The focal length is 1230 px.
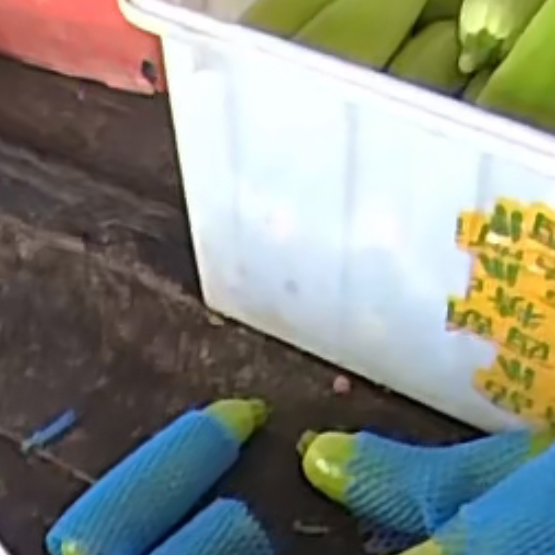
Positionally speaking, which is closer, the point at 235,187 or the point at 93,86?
the point at 235,187

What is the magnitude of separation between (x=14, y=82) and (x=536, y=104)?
769mm

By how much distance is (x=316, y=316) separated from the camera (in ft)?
3.647

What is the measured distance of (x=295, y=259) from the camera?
1.075 meters

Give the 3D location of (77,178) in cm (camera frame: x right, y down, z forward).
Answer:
(-20.9, -10.5, 132.4)

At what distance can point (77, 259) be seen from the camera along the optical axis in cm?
126.1

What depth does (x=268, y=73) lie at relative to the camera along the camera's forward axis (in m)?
0.913

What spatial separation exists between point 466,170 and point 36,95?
745 millimetres

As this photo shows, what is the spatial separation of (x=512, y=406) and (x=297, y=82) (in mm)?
331

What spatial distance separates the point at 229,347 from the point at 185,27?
371mm

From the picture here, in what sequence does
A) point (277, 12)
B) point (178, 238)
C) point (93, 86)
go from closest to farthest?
1. point (277, 12)
2. point (178, 238)
3. point (93, 86)

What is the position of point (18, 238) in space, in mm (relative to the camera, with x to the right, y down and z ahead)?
(-260, -41, 1280)

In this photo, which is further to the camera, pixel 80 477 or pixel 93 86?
pixel 93 86

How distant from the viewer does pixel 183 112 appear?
1.022 meters

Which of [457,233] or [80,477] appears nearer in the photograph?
[457,233]

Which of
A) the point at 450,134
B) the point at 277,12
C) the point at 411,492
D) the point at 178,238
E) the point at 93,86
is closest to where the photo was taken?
the point at 450,134

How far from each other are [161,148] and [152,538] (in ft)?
1.662

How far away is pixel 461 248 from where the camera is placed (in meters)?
0.936

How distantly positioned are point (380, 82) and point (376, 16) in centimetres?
34.1

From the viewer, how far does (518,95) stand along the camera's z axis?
35.45 inches

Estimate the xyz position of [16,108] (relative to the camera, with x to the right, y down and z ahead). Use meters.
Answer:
(-0.291, -0.190, 1.411)

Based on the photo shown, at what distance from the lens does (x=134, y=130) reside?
1391 mm

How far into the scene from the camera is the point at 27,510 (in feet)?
3.432
